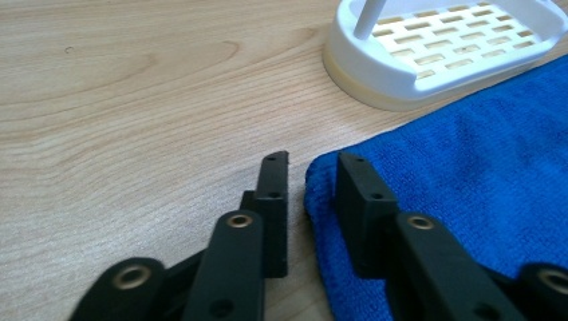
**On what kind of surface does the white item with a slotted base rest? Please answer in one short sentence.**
The white item rests on a light surface with a wood-grain appearance.

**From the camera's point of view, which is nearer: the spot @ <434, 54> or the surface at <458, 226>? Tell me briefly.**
The surface at <458, 226>, by the look of it.

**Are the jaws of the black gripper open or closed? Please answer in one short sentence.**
The jaws of the gripper are open, with a visible gap between them.

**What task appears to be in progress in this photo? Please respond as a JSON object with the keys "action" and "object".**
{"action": "grasping or manipulating", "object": "blue cloth"}

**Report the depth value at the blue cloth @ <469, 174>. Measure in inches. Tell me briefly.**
Estimated at 5.2 inches.

